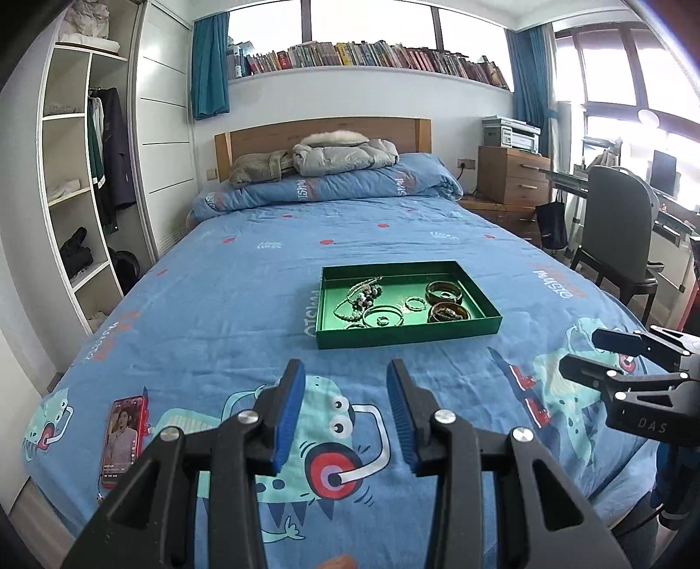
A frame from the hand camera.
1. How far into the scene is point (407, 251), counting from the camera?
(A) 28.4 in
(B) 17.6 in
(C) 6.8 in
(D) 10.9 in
A
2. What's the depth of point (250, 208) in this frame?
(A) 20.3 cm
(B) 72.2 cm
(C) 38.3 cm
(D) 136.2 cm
D
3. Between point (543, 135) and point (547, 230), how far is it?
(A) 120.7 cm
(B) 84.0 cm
B
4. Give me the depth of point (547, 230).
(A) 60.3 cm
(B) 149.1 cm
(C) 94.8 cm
B
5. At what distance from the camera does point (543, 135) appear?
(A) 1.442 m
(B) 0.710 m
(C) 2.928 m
A
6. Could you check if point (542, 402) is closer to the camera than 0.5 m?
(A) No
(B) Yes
B
